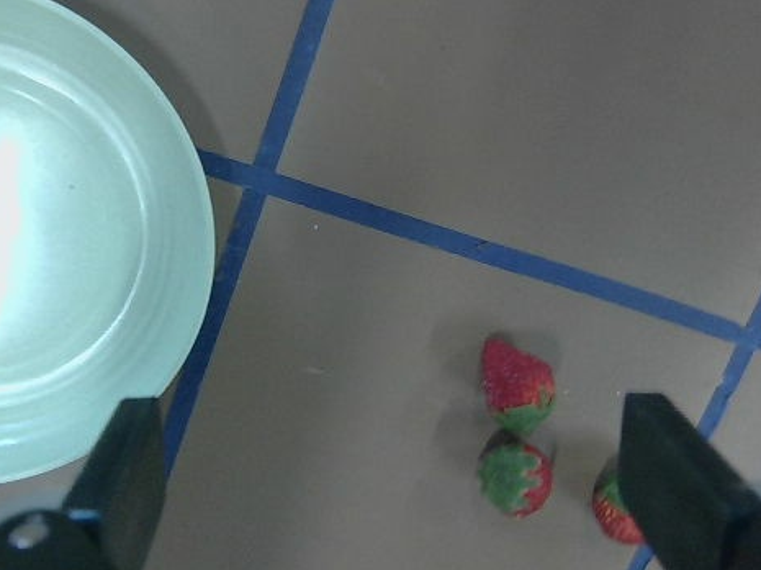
**Say someone nudges the plate at [5, 241] straight away from the middle of the picture. Would it slide left or right?**
left

**Which half, top or bottom, does the small red strawberry at [514, 377] occupy after the frame is given a three-quarter turn clockwise?**
top

